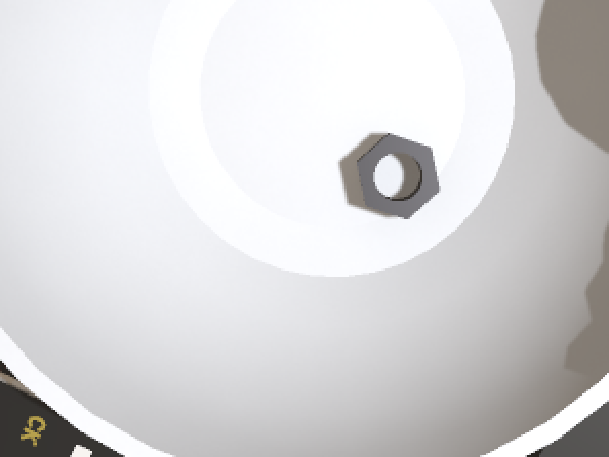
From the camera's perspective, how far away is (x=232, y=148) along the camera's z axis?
197 millimetres

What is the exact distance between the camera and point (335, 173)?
19.7 centimetres

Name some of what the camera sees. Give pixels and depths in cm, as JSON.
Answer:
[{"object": "nut", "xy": [417, 195], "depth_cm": 19.0}, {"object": "bowl", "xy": [234, 87], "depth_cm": 19.6}]

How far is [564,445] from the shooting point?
180 mm

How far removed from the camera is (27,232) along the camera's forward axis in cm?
17.5

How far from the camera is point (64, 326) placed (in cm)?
17.1

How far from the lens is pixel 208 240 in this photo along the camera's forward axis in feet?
0.644

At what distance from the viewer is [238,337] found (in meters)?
0.188

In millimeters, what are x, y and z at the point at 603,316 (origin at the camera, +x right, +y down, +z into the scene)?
(45, 13, 167)

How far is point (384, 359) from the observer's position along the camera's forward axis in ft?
0.610
